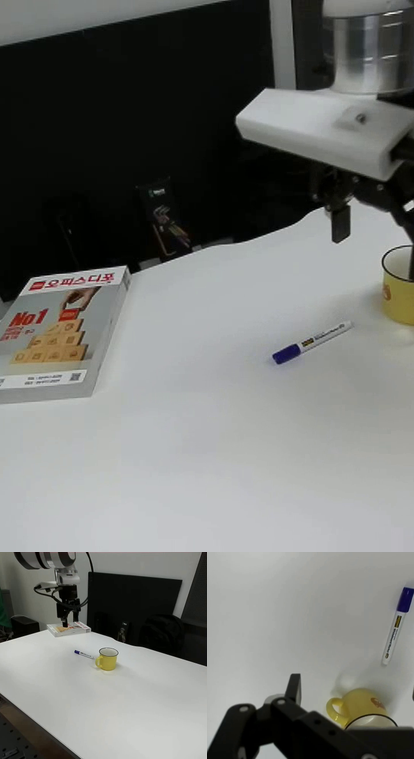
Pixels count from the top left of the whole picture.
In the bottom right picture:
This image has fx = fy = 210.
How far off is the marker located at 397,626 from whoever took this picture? From the lens, the marker located at 397,626 is about 34.8 cm away.
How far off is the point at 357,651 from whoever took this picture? From the lens, the point at 357,651 is about 37.6 cm away.
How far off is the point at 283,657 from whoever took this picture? From the lens, the point at 283,657 is about 38.1 cm away.
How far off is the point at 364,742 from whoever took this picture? From the lens, the point at 364,742 is about 8.4 cm away.
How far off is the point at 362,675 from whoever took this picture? From the lens, the point at 362,675 is about 39.4 cm away.
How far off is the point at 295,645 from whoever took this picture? From the lens, the point at 295,645 is about 37.2 cm away.
